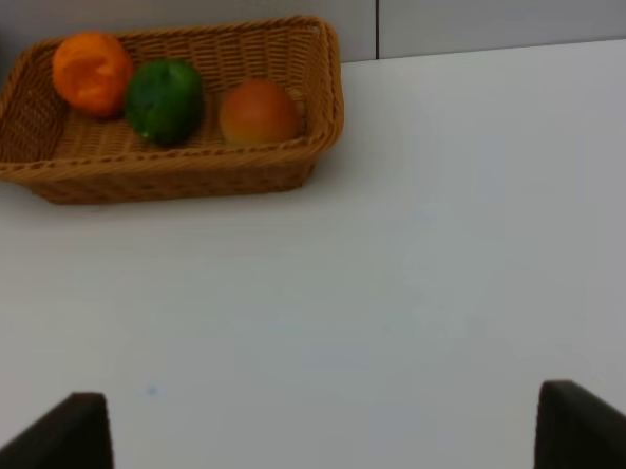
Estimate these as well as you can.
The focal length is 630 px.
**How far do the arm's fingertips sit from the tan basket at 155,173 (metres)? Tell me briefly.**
Distance from the fingertips to the tan basket: 0.392 metres.

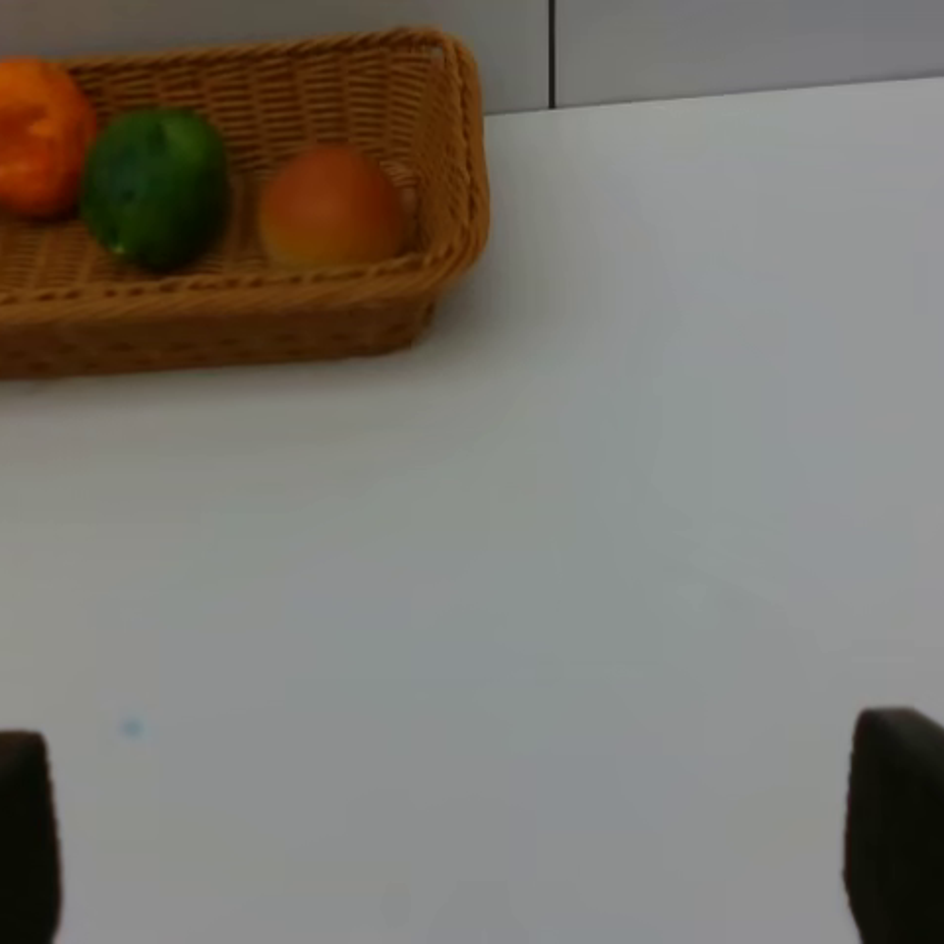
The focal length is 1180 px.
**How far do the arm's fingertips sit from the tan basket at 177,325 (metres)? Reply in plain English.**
Distance from the fingertips to the tan basket at 177,325: 0.402 metres.

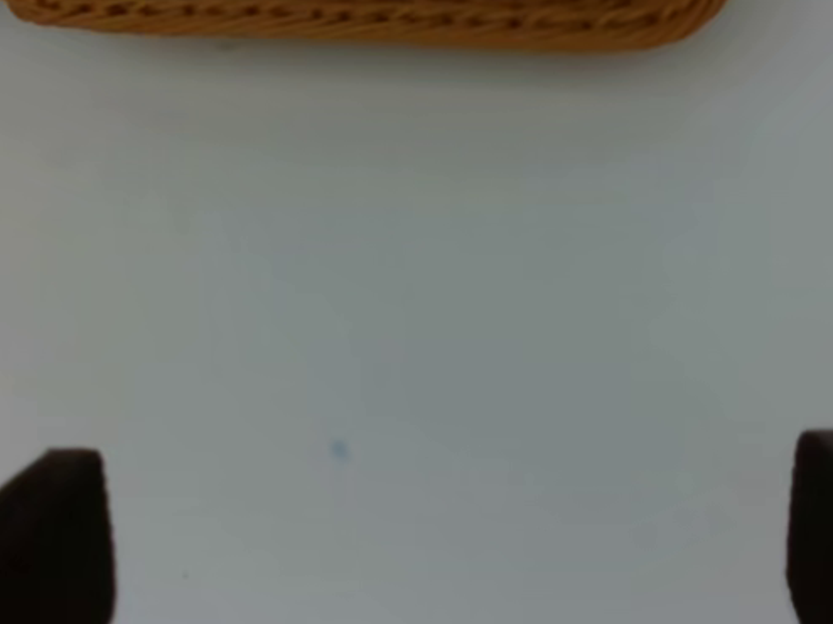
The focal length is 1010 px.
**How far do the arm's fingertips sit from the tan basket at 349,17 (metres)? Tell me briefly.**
Distance from the fingertips to the tan basket: 0.290 metres.

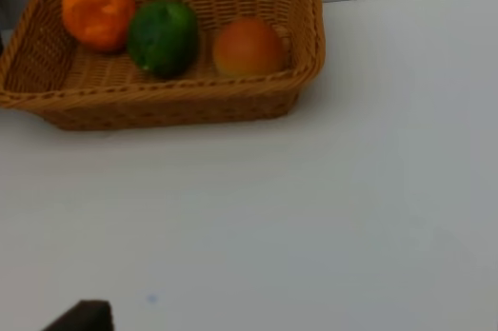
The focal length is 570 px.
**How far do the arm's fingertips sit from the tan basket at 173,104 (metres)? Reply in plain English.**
Distance from the fingertips to the tan basket at 173,104: 0.401 metres.

